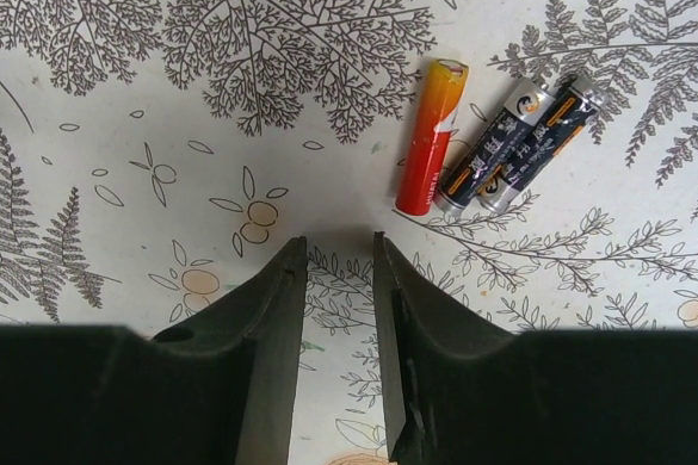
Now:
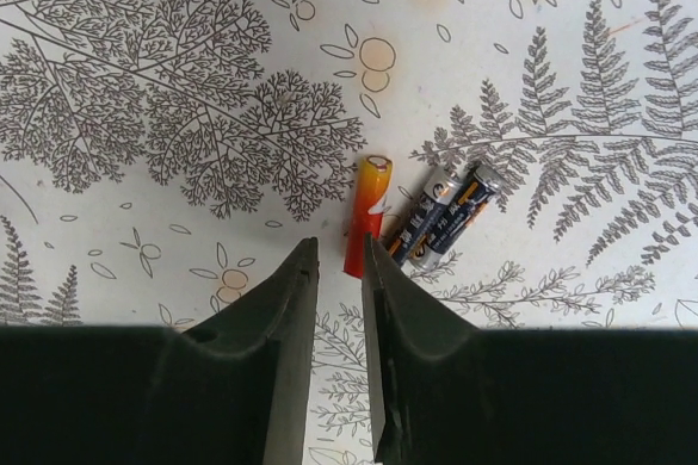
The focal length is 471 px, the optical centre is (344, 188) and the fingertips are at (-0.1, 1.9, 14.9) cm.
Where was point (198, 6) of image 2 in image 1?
out of view
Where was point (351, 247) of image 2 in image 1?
[406, 179]
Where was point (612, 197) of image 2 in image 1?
out of view
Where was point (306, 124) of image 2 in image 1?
[362, 14]
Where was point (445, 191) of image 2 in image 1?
[534, 106]
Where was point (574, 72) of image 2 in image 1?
out of view
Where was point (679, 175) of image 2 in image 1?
out of view
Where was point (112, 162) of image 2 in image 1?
[122, 57]
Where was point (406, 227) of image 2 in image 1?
[478, 153]
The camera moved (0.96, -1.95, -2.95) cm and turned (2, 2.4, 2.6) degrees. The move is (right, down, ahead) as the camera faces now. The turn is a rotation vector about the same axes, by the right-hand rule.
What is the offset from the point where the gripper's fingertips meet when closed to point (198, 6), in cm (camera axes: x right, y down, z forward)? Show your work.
Same point in image 1: out of view, so can't triangulate
Estimated depth: about 13.2 cm
Right of the camera = (x - centre x) * depth / focal length = (198 - 344) * 13.2 / 471 = -4.1 cm
Down from the camera = (y - centre y) * depth / focal length = (6 - 188) * 13.2 / 471 = -5.1 cm
Offset = (right, down, depth) - fingertips = (-4.1, -5.1, 13.2) - (-0.1, 1.9, 14.9) = (-4.0, -7.0, -1.7) cm
Between the fingers? no
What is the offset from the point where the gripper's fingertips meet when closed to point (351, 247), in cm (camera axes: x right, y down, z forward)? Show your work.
Same point in image 1: (406, 179)
Lens distortion: small
Without the rotation = (406, 179) rotated by (-2, -2.4, -2.6) degrees = (386, 193)
Parallax in y = 193 - 247 = -54 px
Pixels from centre = 193 - 188 = 5 px
Depth = (focal length * move down - pixels from centre * move ahead) / parallax = (471 * (-1.95) - 5 * (-2.95)) / (-54) = (-918.45 - (-14.75)) / (-54) = -903.7 / (-54) = 16.7 cm
Right of the camera = (x - centre x) * depth / focal length = (351 - 344) * 16.7 / 471 = 0.2 cm
Down from the camera = (y - centre y) * depth / focal length = (247 - 188) * 16.7 / 471 = 2.1 cm
Offset = (right, down, depth) - fingertips = (0.2, 2.1, 16.7) - (-0.1, 1.9, 14.9) = (0.3, 0.2, 1.8) cm
Between the fingers? maybe
